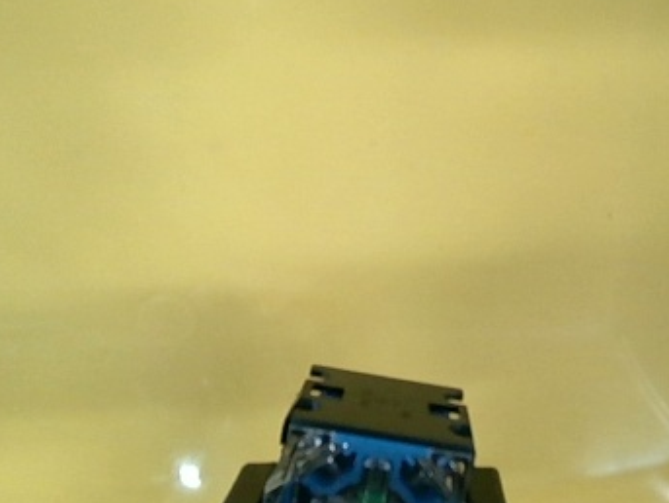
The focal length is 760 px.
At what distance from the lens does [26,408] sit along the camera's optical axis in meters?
0.231

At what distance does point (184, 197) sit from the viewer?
201 millimetres

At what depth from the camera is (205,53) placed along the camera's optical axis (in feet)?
0.606

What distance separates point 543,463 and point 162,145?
15.6 cm

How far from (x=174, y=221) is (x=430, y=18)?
84mm

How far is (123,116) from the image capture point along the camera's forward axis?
7.56 inches

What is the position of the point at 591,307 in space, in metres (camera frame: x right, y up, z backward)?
(0.076, -0.017, -0.217)

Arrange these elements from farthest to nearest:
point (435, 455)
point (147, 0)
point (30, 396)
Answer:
point (30, 396)
point (147, 0)
point (435, 455)

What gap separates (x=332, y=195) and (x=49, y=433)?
0.114 metres

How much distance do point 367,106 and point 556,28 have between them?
0.051 m

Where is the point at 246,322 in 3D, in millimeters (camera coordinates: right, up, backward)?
(-24, -20, -218)

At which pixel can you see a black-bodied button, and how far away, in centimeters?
(373, 490), 12.8 centimeters

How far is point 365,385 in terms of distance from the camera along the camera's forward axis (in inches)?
6.00

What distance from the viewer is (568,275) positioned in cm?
21.2

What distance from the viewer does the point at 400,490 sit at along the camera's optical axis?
0.420 ft

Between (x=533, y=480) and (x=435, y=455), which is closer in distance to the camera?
(x=435, y=455)

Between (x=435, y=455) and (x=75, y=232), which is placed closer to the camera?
(x=435, y=455)

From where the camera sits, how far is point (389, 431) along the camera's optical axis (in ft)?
0.433
